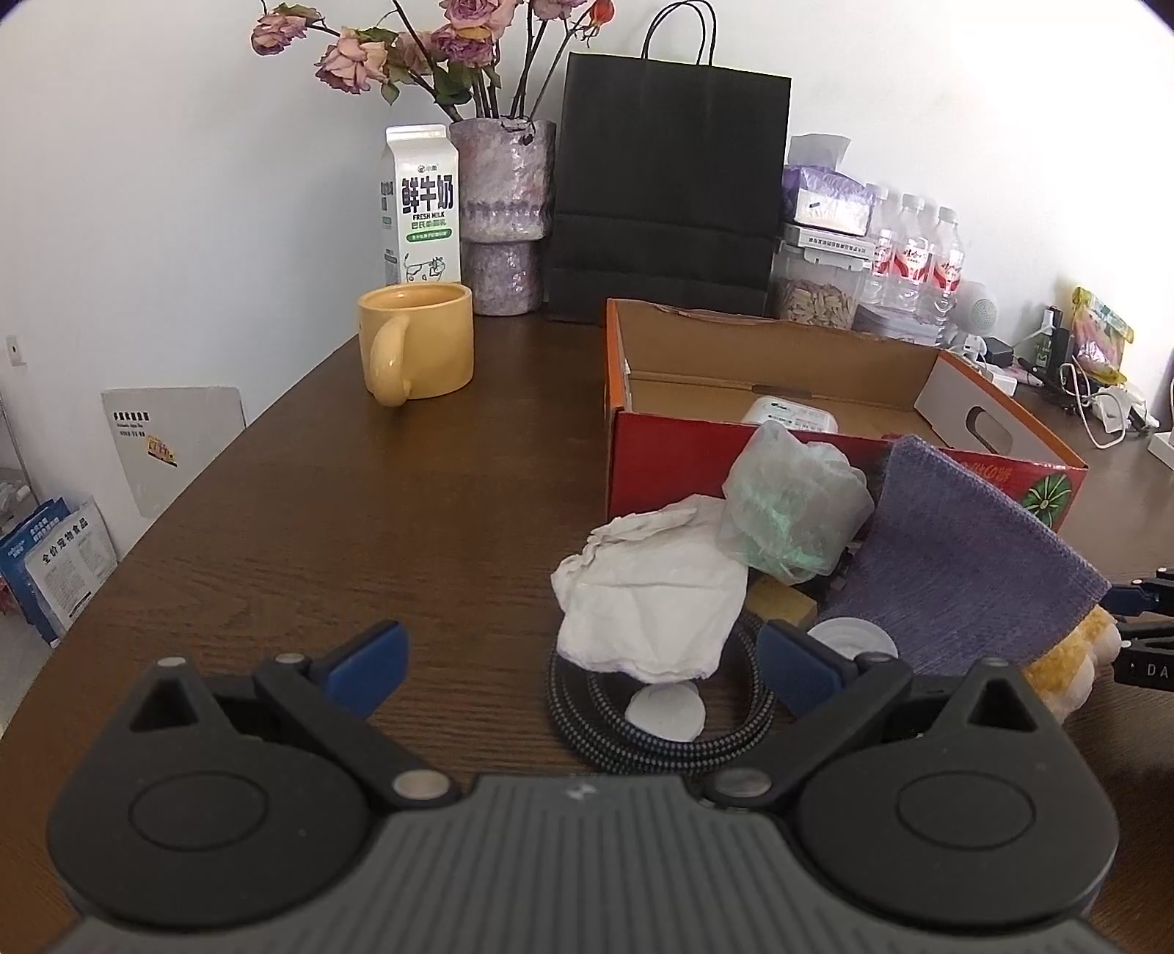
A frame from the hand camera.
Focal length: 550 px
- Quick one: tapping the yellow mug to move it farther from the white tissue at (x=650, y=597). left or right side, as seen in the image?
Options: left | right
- right
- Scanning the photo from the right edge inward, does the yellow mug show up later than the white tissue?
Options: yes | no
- yes
